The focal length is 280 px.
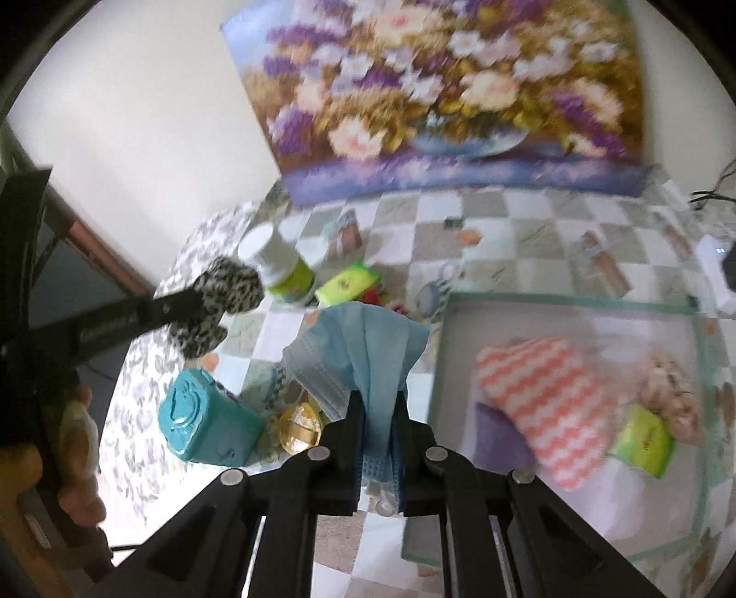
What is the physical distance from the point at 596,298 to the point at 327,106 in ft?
1.364

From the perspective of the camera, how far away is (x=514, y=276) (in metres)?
0.270

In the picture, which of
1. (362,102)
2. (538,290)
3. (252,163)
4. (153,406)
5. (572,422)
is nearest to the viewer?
(572,422)

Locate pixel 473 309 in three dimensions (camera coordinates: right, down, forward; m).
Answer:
(0.098, -0.014, 0.263)

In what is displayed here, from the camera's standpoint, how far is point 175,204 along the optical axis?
2.088ft

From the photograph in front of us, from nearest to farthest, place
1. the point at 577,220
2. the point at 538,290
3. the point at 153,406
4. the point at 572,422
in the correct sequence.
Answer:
the point at 572,422
the point at 538,290
the point at 577,220
the point at 153,406

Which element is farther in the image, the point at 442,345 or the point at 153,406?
the point at 153,406

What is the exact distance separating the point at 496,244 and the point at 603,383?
19.4 cm

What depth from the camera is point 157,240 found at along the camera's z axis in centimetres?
79.8

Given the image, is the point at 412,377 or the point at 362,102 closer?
the point at 412,377

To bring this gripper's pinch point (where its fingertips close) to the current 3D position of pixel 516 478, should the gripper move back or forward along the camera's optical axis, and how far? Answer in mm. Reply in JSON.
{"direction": "back", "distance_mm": 68}

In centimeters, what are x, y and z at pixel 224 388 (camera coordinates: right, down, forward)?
(-15.9, 7.0, 26.9)

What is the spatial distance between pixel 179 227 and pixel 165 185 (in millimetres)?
168

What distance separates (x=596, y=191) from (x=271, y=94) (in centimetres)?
51.5

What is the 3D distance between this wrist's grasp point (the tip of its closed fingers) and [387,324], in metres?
0.038

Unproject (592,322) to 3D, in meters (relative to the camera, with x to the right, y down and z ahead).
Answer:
(0.213, -0.002, 0.214)

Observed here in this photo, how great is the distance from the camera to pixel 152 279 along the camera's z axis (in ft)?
3.465

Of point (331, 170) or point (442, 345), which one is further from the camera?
point (331, 170)

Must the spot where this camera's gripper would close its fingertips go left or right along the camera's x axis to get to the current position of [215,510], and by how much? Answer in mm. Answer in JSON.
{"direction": "left", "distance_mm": 38}

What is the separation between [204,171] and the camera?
20.96 inches

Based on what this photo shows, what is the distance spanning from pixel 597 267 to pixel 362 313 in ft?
0.941

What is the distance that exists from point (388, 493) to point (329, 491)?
68 millimetres

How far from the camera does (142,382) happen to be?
40.0 cm

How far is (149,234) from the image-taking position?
776 mm

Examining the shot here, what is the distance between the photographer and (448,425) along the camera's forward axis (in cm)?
22.1

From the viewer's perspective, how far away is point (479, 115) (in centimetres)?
27.7

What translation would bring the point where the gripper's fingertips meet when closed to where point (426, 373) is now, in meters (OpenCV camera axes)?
(0.049, 0.009, 0.126)
